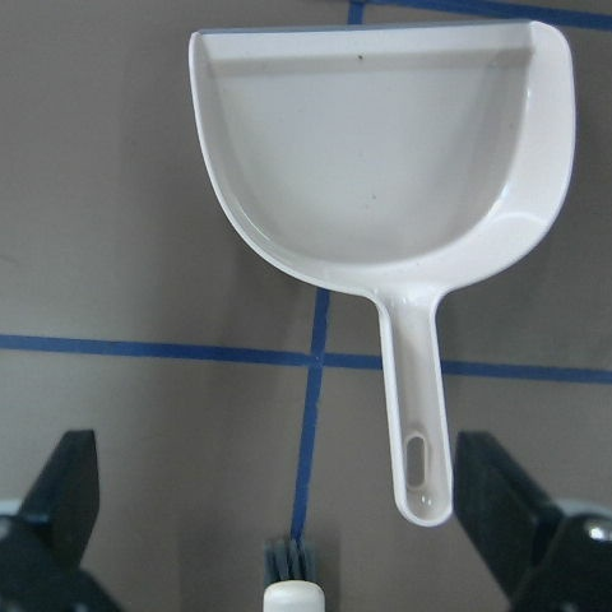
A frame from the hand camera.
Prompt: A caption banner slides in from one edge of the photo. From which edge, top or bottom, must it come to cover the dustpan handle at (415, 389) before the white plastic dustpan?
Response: bottom

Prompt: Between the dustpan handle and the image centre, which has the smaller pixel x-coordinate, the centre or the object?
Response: the centre

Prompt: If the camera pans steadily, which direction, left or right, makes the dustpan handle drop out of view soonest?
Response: left

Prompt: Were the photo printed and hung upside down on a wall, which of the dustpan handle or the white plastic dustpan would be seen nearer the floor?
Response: the white plastic dustpan

